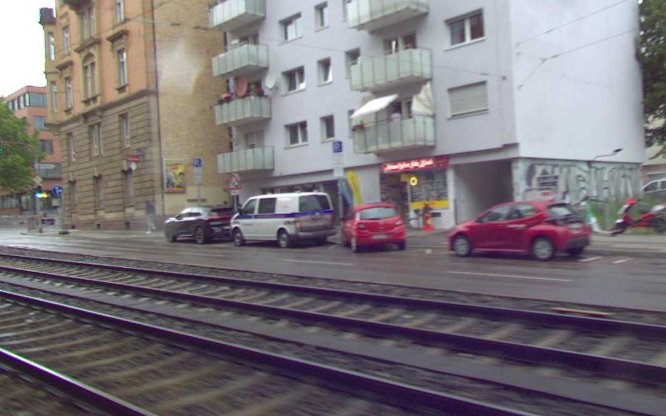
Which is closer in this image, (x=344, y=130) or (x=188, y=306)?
(x=188, y=306)

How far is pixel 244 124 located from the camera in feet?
110

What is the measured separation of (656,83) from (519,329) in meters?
27.1

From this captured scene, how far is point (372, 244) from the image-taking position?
63.6ft

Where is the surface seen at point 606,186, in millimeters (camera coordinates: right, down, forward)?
(12634, -970, 27429)

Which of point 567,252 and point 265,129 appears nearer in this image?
point 567,252

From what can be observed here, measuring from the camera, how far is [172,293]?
15943mm

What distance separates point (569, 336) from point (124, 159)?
1423 inches

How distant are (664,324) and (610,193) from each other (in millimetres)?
20547

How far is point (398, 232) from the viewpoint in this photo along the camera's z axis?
19654mm

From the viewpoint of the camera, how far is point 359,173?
1139 inches

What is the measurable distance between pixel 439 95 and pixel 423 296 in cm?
1333

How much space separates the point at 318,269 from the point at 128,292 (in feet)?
22.3

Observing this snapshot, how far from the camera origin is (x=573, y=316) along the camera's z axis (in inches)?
390

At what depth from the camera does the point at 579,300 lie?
37.7 ft

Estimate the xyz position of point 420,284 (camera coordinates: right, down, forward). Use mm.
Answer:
(2200, 1870, 15398)

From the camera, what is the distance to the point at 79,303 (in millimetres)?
16858

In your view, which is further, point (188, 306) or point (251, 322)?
point (188, 306)

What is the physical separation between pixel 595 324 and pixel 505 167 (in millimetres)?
14463

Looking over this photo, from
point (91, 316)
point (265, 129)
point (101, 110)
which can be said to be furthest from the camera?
point (101, 110)

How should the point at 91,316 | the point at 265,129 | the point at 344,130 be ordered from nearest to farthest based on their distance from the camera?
1. the point at 91,316
2. the point at 344,130
3. the point at 265,129

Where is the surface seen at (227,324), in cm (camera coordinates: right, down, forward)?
(-194, 211, 1201)

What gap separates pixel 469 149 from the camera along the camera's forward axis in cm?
2403
